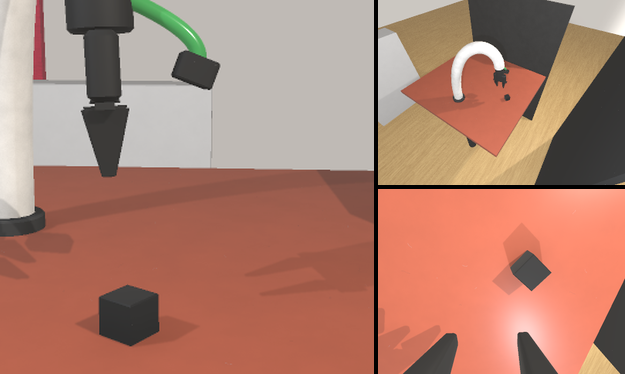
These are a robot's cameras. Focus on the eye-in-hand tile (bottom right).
### Estimate the distance between the camera and the block at pixel <529, 270>. [cm] No need to be exact. Digits only.
17

### For this photo, is the spot at <580, 270> or the spot at <419, 231> closer to the camera?
spot at <419, 231>

### The spot at <595, 325> to the block at pixel <529, 270>, how far, in cm? No need to be exact. Digits only.
18

### How far off is the spot at <595, 325> from whoever took this picture, in cm? No need to be exact. Digits only.
26

### From the viewpoint of this shot, is the spot at <417, 277> under 9 centimetres away? Write 1 for yes and 0 for no.
0

### Can you tell if the spot at <414, 360> is closer to the camera than the spot at <484, 219>? Write 1 for yes and 0 for no.
0

### The spot at <444, 229> — depth, in cm? No need to be exact. Digits only.
18

